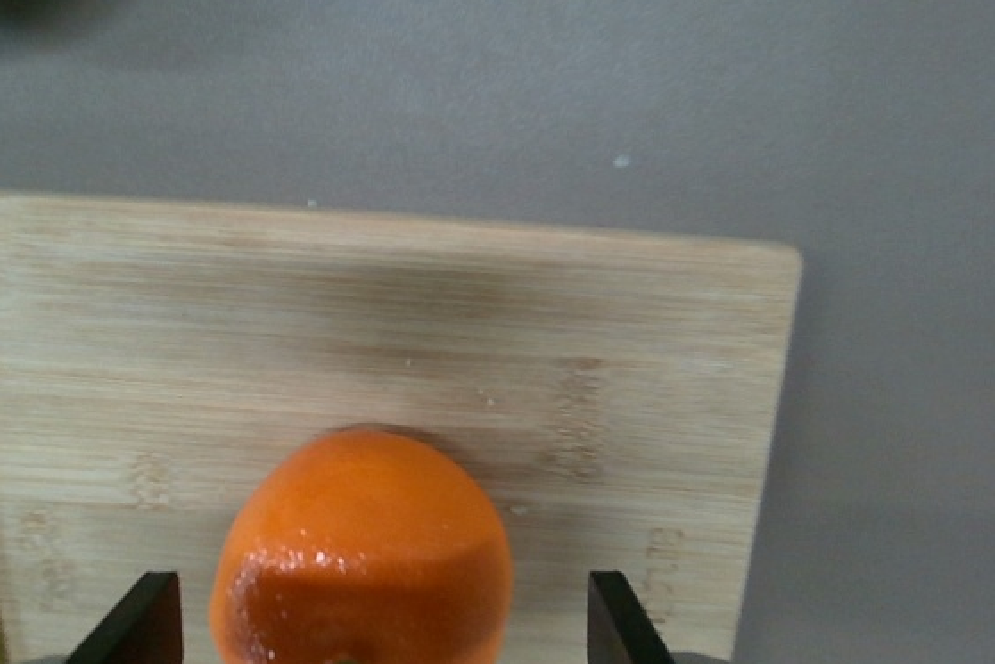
> I want to know how far the orange is from the camera.
a) 329 mm b) 150 mm
b) 150 mm
> fingertips to the cutting board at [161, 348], full move in tool frame pls
a) 65 mm to the right, 53 mm up, 34 mm forward b) 65 mm to the left, 53 mm down, 34 mm forward c) 65 mm to the right, 53 mm down, 34 mm forward d) 65 mm to the left, 53 mm up, 34 mm forward
d) 65 mm to the left, 53 mm up, 34 mm forward
> lateral offset of the orange from the gripper fingers in millimeters?
4 mm to the left
